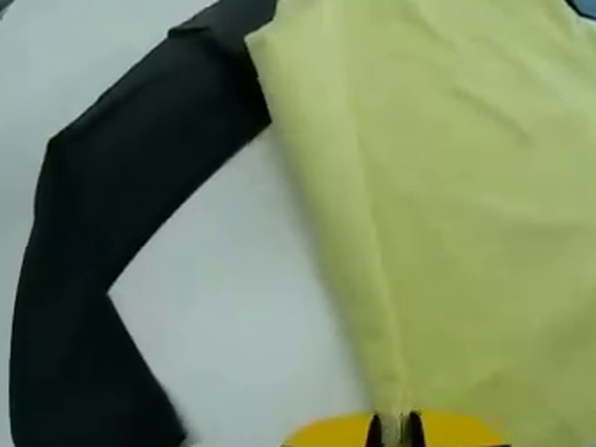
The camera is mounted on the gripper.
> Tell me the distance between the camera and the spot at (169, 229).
Approximately 16.8 centimeters.
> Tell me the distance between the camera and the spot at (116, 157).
Approximately 19.7 centimeters.
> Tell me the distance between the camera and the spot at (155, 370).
Approximately 13.5 centimeters.
